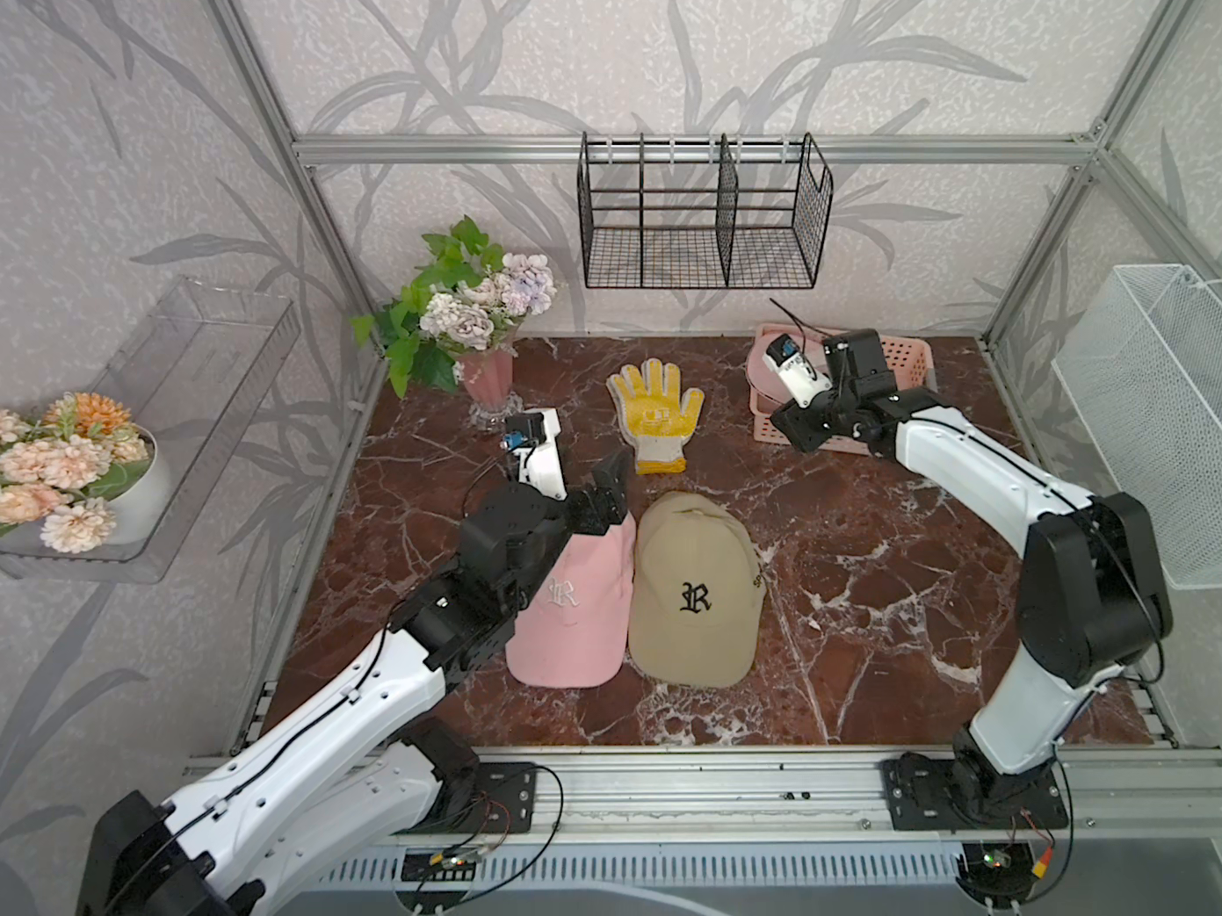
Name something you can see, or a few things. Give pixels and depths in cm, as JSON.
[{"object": "green and lilac flower bouquet", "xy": [462, 312], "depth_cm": 84.3}, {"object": "pink glass vase", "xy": [495, 406], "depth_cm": 107.1}]
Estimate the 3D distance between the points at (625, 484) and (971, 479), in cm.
33.4
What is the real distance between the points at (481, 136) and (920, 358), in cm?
80.1
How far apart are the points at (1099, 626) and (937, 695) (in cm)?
41.2
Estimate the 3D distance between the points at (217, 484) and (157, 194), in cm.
34.8
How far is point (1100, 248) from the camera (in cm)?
99.0
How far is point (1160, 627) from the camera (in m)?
0.494
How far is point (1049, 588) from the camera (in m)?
0.480
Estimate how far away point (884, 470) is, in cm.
104.6
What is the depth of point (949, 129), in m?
0.971
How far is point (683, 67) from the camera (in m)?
0.895
